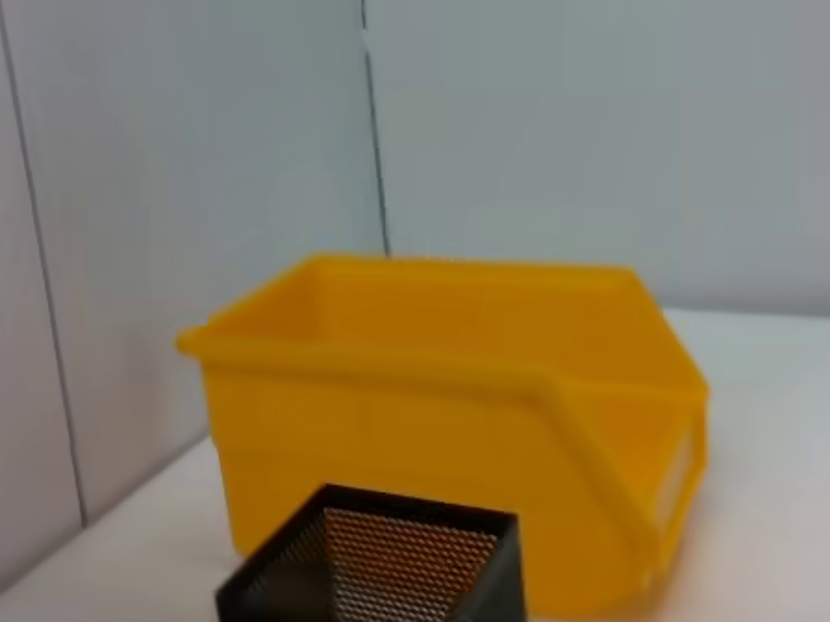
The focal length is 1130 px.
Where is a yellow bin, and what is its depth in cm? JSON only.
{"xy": [534, 391], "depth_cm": 45.5}
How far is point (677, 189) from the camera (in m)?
0.856
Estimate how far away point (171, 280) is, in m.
0.696
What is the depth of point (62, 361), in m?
0.610
